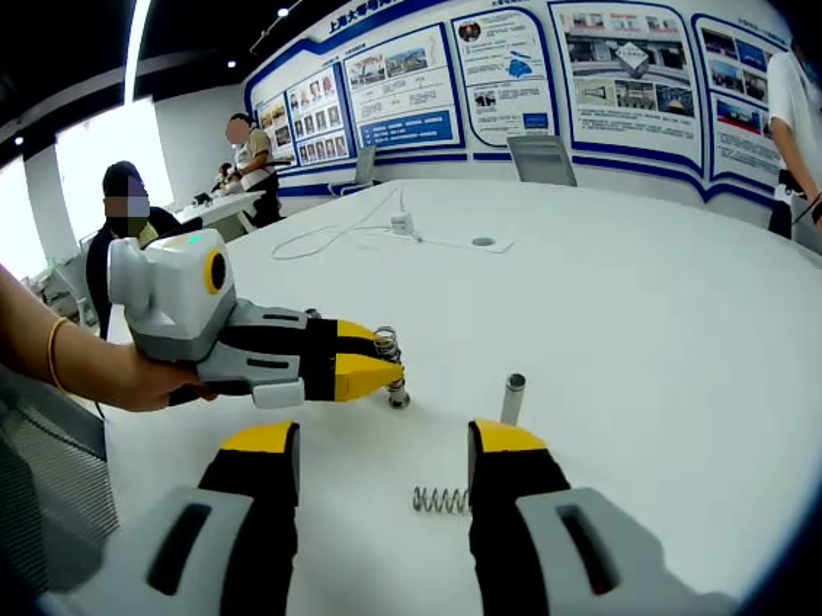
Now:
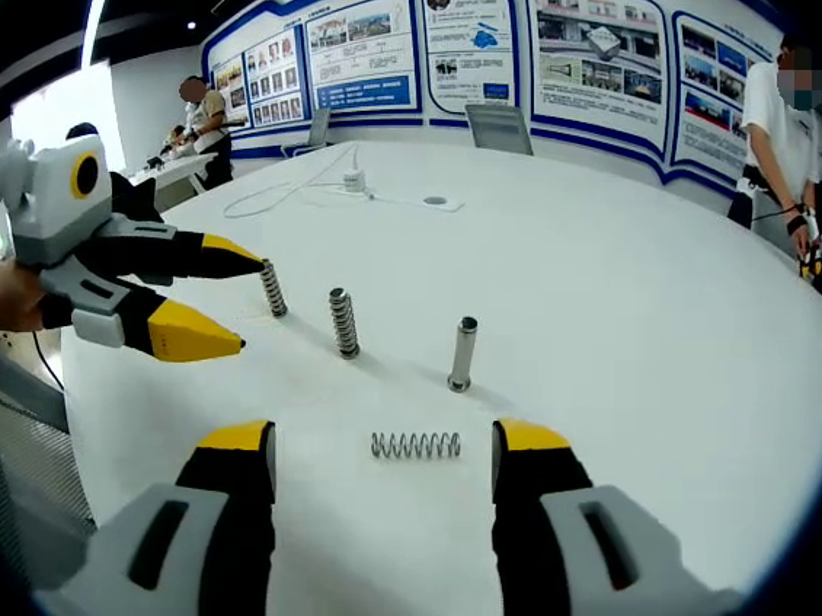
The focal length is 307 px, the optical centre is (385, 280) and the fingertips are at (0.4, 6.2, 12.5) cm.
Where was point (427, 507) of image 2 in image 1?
[464, 560]
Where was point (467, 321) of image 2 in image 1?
[515, 378]
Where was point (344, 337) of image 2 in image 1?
[393, 389]
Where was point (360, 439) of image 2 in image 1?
[403, 493]
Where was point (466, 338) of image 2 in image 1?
[513, 396]
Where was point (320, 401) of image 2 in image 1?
[367, 453]
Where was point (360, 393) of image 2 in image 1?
[407, 447]
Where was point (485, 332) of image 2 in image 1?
[533, 383]
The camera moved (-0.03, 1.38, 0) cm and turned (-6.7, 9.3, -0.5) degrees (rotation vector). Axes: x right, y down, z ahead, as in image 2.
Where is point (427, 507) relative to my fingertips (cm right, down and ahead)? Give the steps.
In image 1: (464, 560)
Lens distortion: too large to triangulate
Estimated depth ~ 13.2 cm
Right of the camera ~ 2.3 cm
Down from the camera ~ 12.3 cm
From the fingertips = (right, down, depth) - fingertips = (2.3, 12.3, 13.2) - (0.4, 6.2, 12.5) = (1.9, 6.1, 0.7) cm
Between the fingers? no
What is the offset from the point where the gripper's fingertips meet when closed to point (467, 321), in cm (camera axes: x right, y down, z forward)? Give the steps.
In image 1: (515, 378)
Lens distortion: too large to triangulate
Estimated depth ~ 17.3 cm
Right of the camera ~ 4.8 cm
Down from the camera ~ 2.4 cm
From the fingertips = (right, down, depth) - fingertips = (4.8, 2.4, 17.3) - (0.4, 6.2, 12.5) = (4.4, -3.8, 4.8) cm
Between the fingers? no
